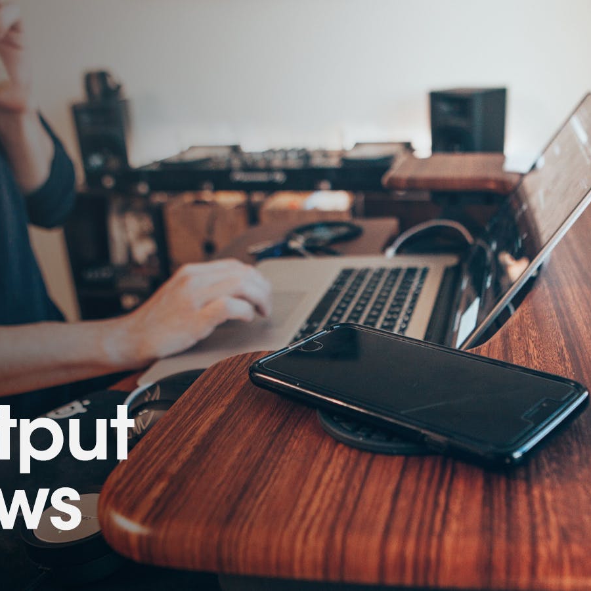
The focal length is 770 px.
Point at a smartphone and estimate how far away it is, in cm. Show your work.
Pixel: (423, 390)
Edge pixels: (256, 362), (578, 412)
Apparent size = √((578 − 256)² + (412 − 362)²) = 326 px
Actual size ≈ 15.0 cm
Depth = focal length × actual size ÷ apparent size = 770 × 15.0 ÷ 326 = 35.4 cm
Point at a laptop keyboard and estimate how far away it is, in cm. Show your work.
Pixel: (369, 299)
Edge pixels: (293, 337), (423, 284)
Apparent size = √((423 − 293)² + (337 − 284)²) = 140 px
Actual size ≈ 12.5 cm
Depth = focal length × actual size ÷ apparent size = 770 × 12.5 ÷ 140 = 68.8 cm
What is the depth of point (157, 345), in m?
0.596
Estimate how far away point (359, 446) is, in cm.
33.3
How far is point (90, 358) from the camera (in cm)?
62.9
